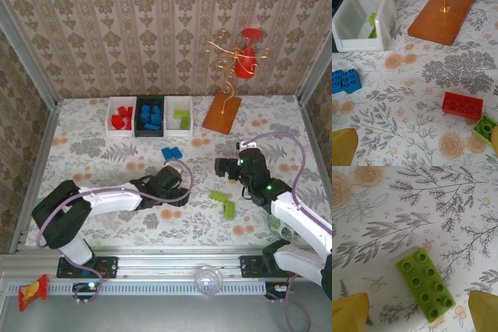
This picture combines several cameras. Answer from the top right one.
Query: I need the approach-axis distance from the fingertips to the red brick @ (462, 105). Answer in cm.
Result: 12.1 cm.
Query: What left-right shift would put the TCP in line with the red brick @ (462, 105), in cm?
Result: That's 6.7 cm to the right.
